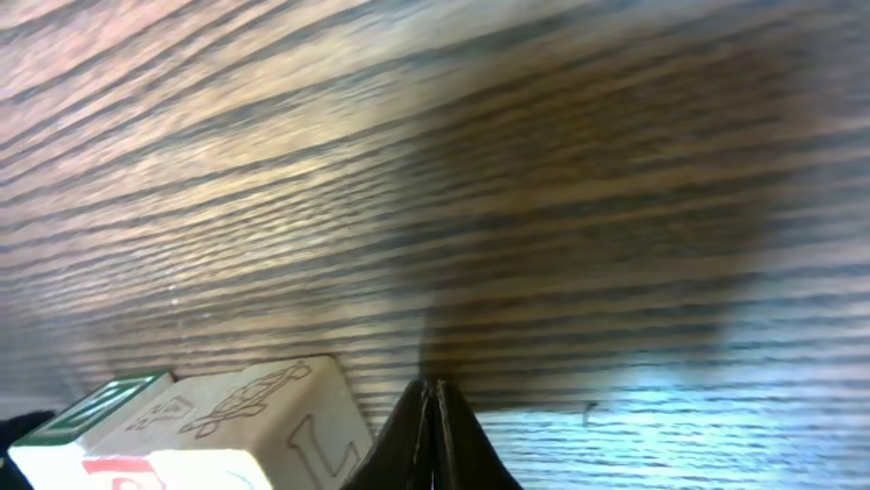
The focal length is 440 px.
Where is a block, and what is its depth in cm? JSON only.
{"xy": [258, 428], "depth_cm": 8.7}
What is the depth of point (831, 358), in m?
0.070
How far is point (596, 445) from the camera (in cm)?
9.1
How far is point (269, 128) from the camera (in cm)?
8.9
